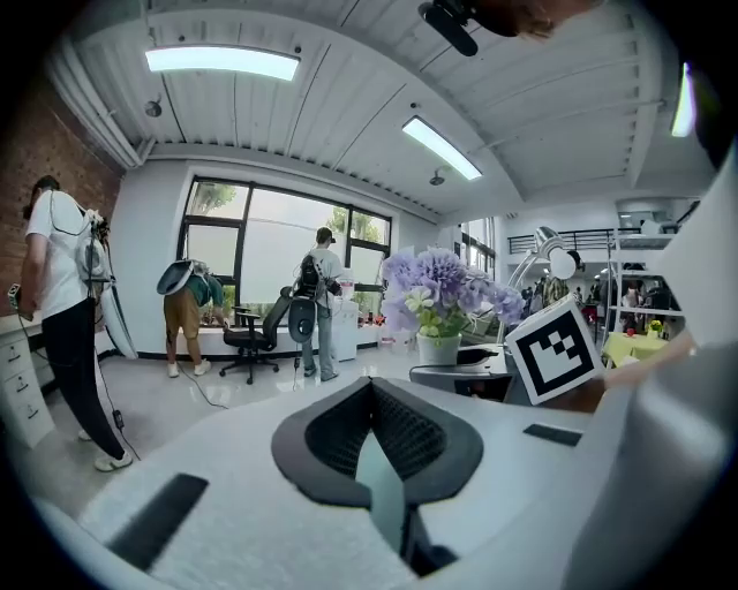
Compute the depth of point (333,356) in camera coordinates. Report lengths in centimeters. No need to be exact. about 235 cm
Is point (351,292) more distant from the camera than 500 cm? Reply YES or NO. NO
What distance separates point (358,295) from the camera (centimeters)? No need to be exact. about 324 cm
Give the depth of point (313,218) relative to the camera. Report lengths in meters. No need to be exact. about 2.65 m
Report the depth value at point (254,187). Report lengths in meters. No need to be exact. about 2.08 m
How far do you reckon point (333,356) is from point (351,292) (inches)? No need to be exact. about 37 in
